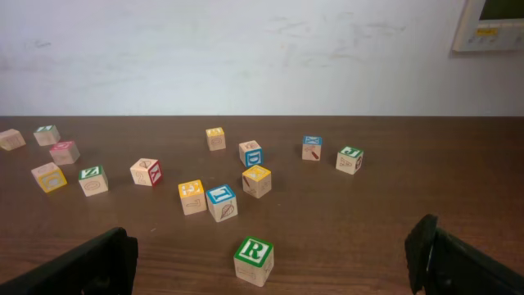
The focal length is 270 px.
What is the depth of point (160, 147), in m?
0.51
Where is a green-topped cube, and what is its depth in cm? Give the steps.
Pixel: (254, 258)
Edge pixels: (245, 279), (263, 240)
Apparent size = sqrt((263 - 245)^2 + (279 - 240)^2) = 43 px
Real size ≈ 4.1 cm
Distance = focal length * real size / apparent size = 270 * 4.1 / 43 = 25.7 cm
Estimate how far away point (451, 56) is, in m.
0.53
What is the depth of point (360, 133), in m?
0.53
